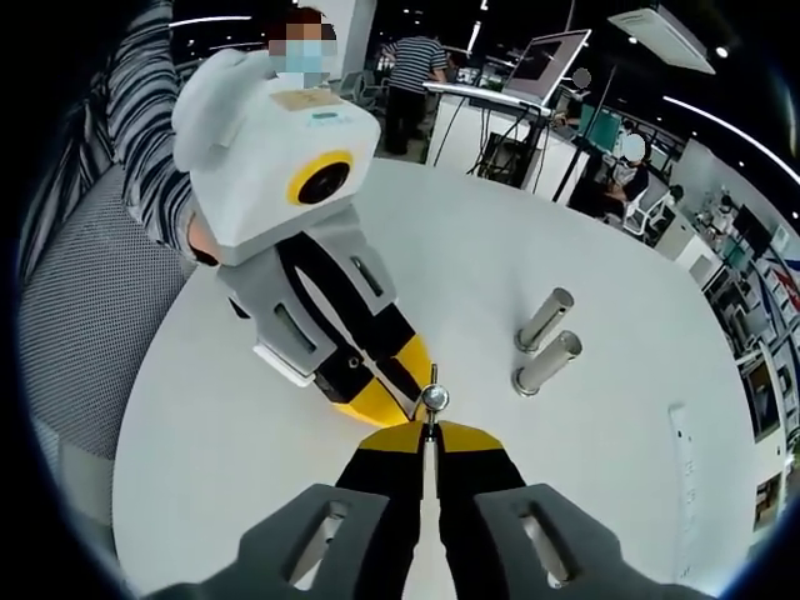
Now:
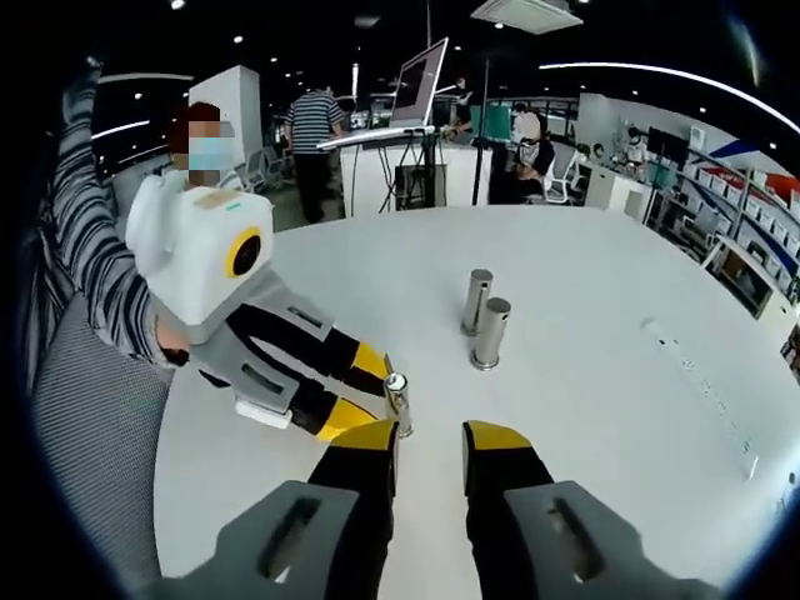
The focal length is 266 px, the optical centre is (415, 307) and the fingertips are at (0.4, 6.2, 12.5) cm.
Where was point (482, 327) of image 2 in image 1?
[541, 352]
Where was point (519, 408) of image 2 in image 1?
[540, 443]
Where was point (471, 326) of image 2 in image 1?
[527, 342]
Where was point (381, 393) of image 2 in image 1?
[415, 398]
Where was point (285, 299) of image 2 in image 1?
[352, 244]
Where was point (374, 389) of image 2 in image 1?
[409, 392]
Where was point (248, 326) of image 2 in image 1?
[299, 257]
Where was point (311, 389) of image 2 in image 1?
[348, 358]
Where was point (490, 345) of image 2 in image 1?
[540, 375]
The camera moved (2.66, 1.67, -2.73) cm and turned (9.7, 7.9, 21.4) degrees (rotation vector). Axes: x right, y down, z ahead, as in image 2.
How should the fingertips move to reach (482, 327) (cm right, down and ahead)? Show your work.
Same point in image 1: (541, 352)
Lens distortion: too large to triangulate
Depth ~ 20.5 cm
Right of the camera = (x - centre x) * depth / focal length = (482 - 415) * 20.5 / 266 = 5.2 cm
Down from the camera = (y - centre y) * depth / focal length = (327 - 307) * 20.5 / 266 = 1.5 cm
Offset = (right, down, depth) - fingertips = (5.2, 1.5, 20.5) - (0.4, 6.2, 12.5) = (4.8, -4.7, 8.0) cm
Would closing now pinch that exact spot? no
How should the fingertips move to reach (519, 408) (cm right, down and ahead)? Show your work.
Same point in image 1: (540, 443)
Lens distortion: too large to triangulate
Depth ~ 19.2 cm
Right of the camera ~ 8.3 cm
Down from the camera ~ 8.1 cm
Offset = (right, down, depth) - fingertips = (8.3, 8.1, 19.2) - (0.4, 6.2, 12.5) = (7.9, 1.9, 6.7) cm
Would closing now pinch that exact spot? no
